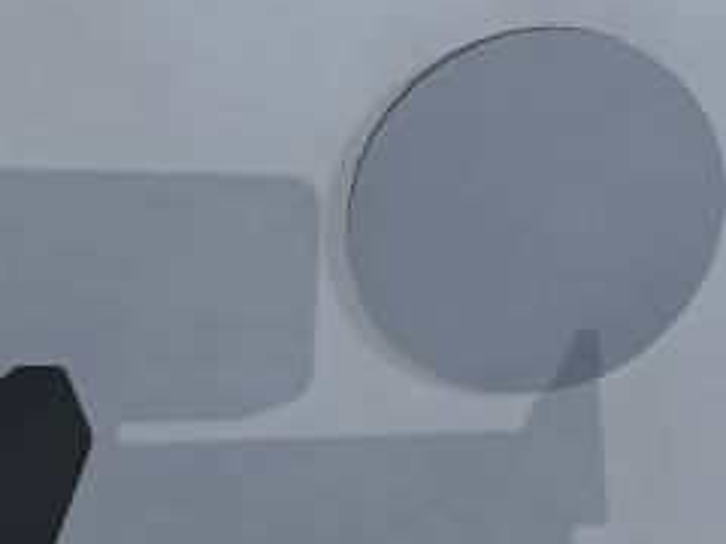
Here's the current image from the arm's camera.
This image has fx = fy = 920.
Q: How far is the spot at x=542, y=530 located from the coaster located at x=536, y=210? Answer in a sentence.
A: Between the spot at x=542, y=530 and the coaster located at x=536, y=210, the distance is 3.9 in.
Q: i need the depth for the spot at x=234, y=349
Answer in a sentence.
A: The z-distance from the camera to the spot at x=234, y=349 is 9.0 in.
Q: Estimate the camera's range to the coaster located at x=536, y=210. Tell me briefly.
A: The depth at the coaster located at x=536, y=210 is 8.5 in.
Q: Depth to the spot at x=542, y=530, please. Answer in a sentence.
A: The range from the camera to the spot at x=542, y=530 is 10.2 in.
